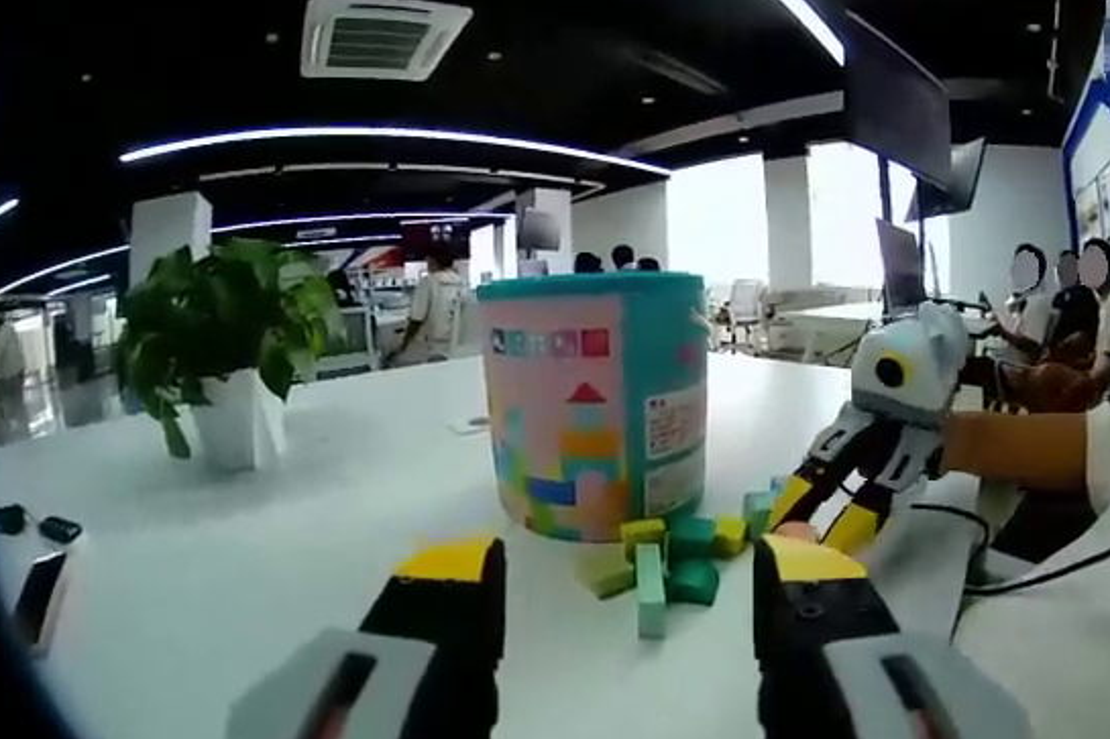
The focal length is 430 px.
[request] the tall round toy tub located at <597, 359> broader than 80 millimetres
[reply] yes
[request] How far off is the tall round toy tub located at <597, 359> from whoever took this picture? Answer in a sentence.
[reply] The tall round toy tub located at <597, 359> appears at a camera distance of 28.9 centimetres.
